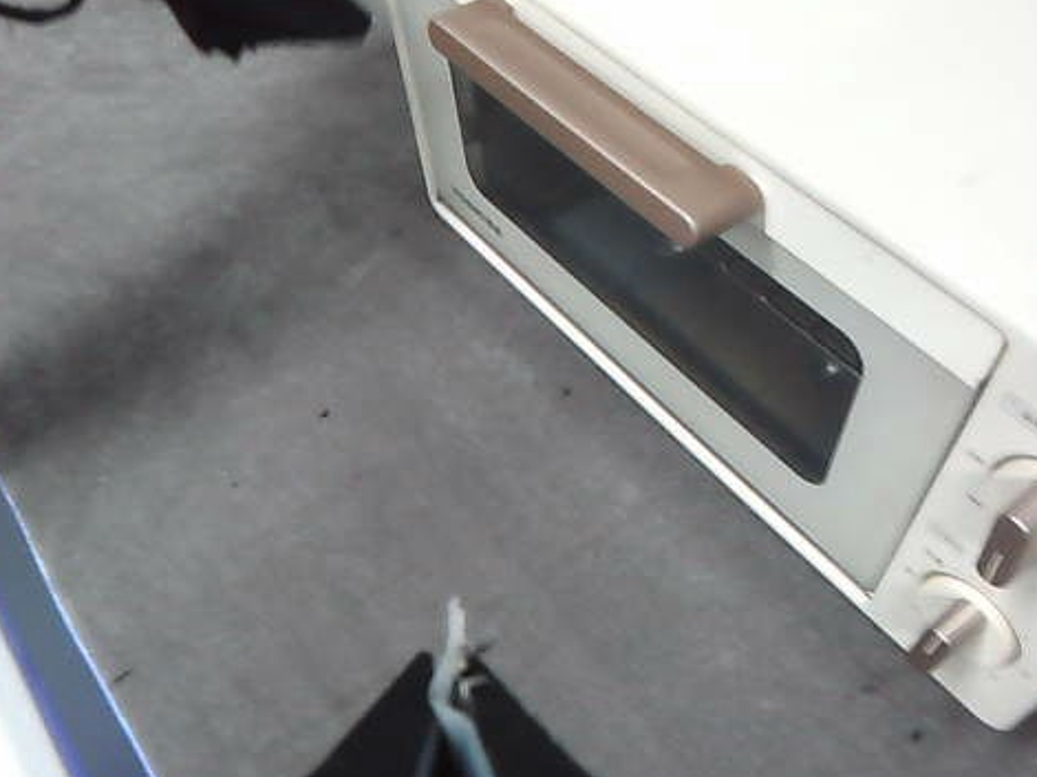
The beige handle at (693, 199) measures 0.024 m across.
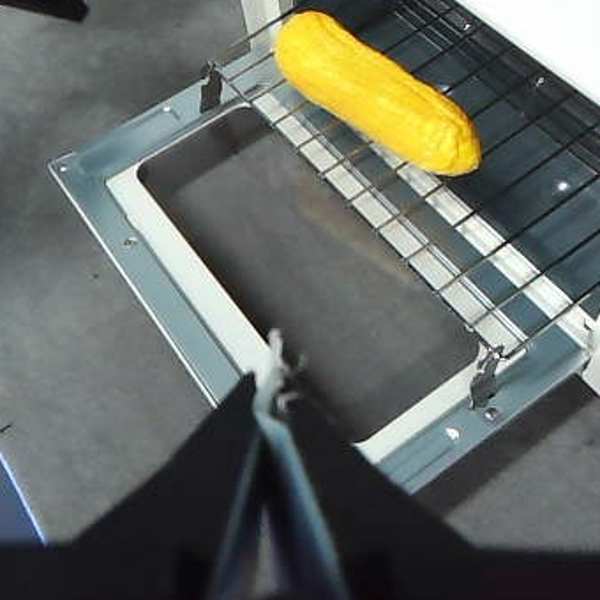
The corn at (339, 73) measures 0.039 m across.
